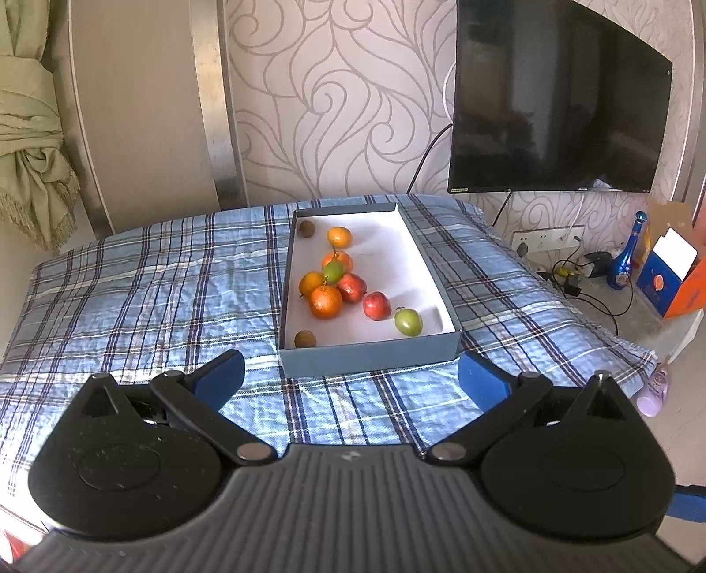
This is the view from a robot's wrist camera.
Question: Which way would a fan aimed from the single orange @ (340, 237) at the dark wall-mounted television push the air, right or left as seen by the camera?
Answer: Right

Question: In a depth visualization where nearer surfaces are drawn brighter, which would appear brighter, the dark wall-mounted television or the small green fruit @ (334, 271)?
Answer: The small green fruit

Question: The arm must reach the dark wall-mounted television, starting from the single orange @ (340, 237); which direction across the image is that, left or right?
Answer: Right

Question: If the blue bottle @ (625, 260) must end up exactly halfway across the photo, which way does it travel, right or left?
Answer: Left

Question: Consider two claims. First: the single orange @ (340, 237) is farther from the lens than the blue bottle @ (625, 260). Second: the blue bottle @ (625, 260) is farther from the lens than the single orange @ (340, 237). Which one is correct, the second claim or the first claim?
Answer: The second claim

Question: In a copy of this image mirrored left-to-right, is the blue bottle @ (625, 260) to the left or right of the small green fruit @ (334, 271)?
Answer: Left

